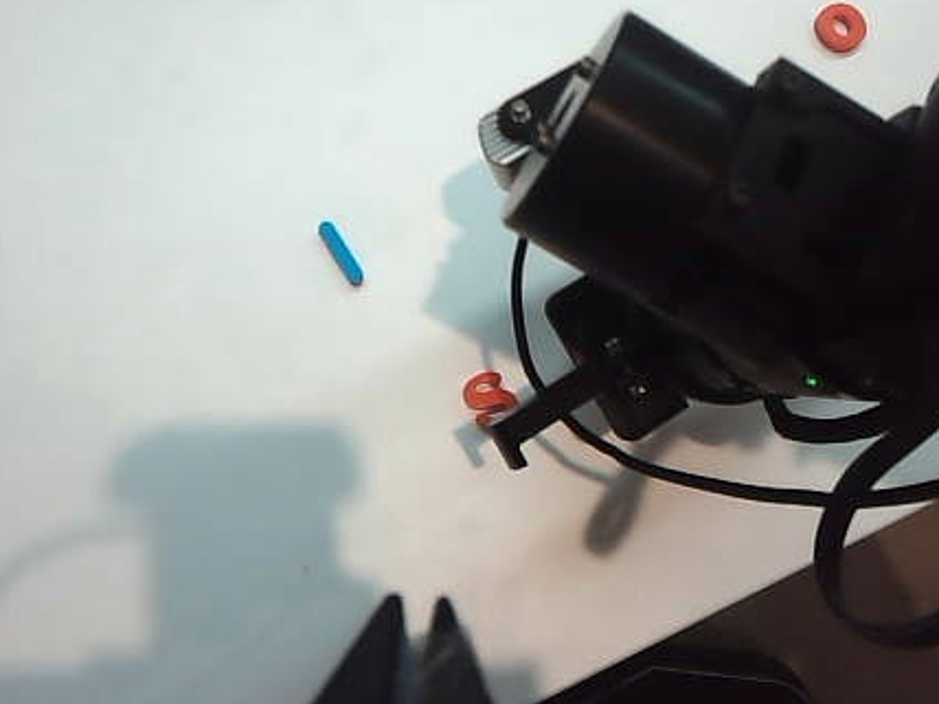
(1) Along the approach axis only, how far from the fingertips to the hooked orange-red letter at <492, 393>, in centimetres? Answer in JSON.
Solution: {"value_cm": 27.4}
